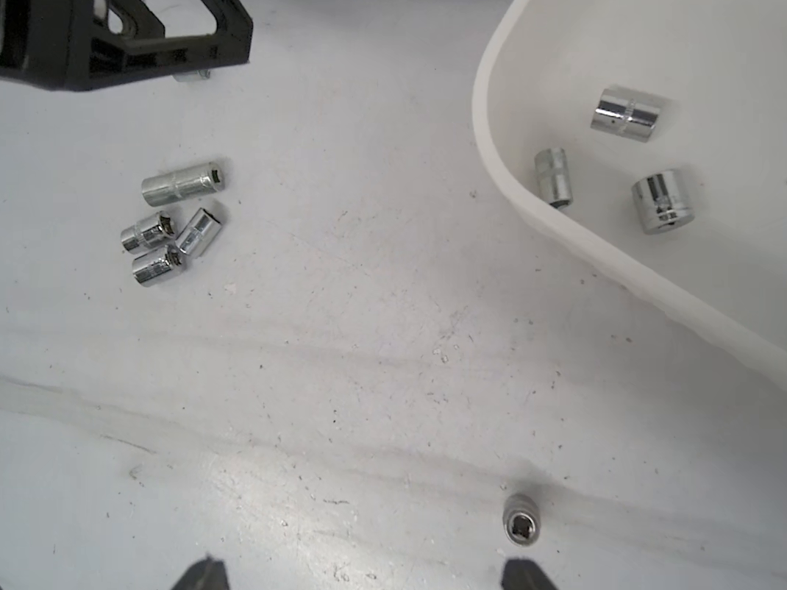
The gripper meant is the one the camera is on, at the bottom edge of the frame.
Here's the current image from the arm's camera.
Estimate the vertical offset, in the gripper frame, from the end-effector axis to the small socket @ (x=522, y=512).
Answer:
75 mm down
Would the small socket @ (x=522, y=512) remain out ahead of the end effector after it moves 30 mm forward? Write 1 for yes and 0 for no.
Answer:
1
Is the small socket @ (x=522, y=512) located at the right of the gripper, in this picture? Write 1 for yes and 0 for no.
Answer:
1
